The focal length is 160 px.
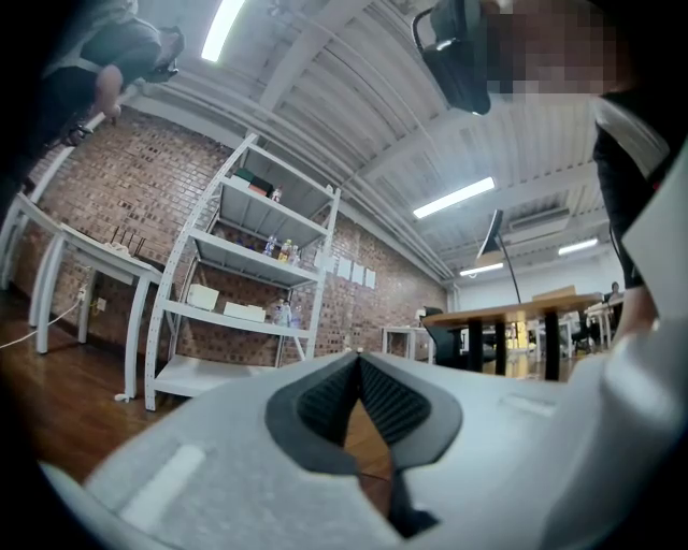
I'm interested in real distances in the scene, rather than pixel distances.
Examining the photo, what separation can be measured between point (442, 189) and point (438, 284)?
299.2 centimetres

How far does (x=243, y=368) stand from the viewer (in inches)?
40.97

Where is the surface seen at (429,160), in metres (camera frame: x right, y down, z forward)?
(1.164, -1.579, 1.857)

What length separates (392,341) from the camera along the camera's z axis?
2.49m

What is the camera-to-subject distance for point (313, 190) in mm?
1377

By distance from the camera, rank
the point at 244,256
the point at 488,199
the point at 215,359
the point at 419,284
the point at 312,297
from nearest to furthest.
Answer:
the point at 244,256, the point at 215,359, the point at 312,297, the point at 488,199, the point at 419,284

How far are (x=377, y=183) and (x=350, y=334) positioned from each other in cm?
228.5

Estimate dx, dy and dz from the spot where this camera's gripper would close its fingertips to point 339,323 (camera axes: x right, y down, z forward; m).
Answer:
(-0.095, 0.569, 1.813)

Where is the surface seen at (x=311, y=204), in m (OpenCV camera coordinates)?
(-0.355, -0.694, 1.549)

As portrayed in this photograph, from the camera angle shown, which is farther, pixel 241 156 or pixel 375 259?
pixel 375 259

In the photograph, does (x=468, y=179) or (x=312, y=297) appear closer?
(x=312, y=297)

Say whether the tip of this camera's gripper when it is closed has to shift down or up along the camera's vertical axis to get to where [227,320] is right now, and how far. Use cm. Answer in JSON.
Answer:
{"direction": "down", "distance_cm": 19.6}

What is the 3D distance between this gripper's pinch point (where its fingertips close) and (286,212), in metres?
1.16

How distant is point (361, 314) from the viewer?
2192 mm

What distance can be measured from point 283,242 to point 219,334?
1.03 metres

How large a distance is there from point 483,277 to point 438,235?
7.668 ft

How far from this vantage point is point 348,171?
185.2 cm

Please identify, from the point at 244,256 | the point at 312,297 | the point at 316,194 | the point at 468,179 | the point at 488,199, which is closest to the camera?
the point at 244,256

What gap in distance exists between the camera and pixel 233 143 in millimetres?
1365

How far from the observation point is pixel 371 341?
2222mm

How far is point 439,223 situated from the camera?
2901 millimetres

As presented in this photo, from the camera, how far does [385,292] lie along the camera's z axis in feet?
8.60

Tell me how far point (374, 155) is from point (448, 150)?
102.0 centimetres

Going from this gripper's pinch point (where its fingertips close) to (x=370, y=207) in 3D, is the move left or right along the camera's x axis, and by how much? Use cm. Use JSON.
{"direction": "right", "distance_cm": 37.3}

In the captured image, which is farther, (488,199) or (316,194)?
(488,199)

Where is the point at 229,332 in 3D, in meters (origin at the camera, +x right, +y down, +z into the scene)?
(-0.974, 0.498, 1.139)

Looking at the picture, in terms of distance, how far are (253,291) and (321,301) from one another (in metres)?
0.76
